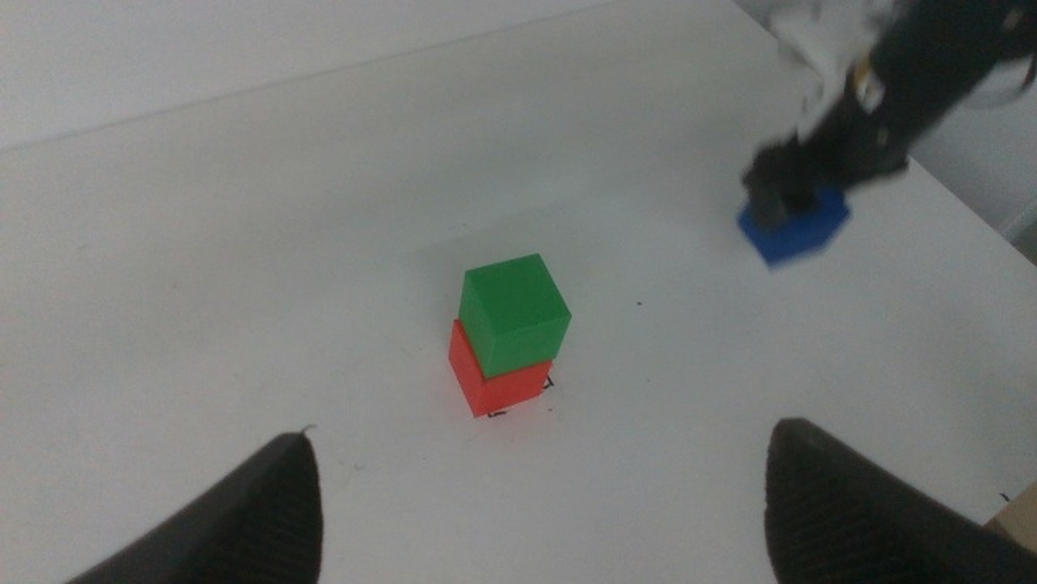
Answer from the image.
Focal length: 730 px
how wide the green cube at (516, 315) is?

6.2 cm

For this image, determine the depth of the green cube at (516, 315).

41.5 cm

